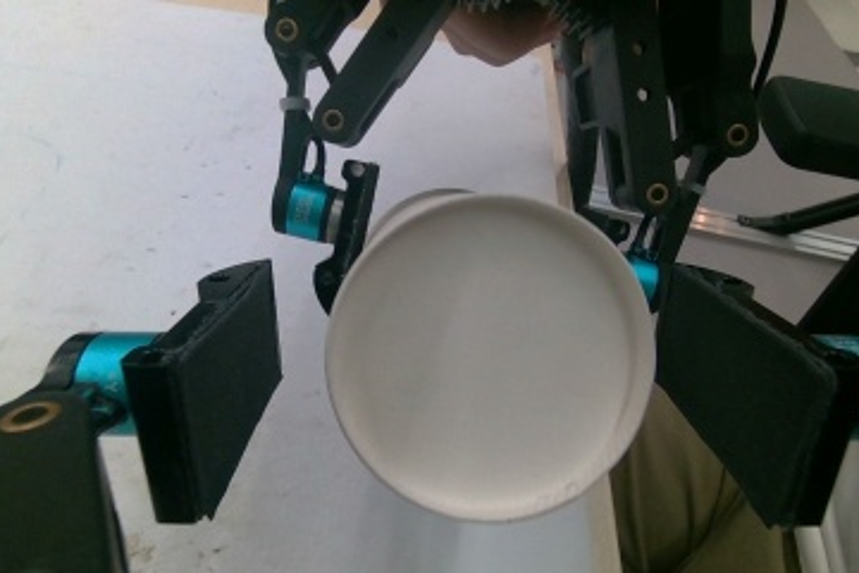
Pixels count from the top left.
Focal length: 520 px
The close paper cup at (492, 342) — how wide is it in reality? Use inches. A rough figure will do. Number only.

2

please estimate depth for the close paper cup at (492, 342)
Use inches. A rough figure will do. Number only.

3

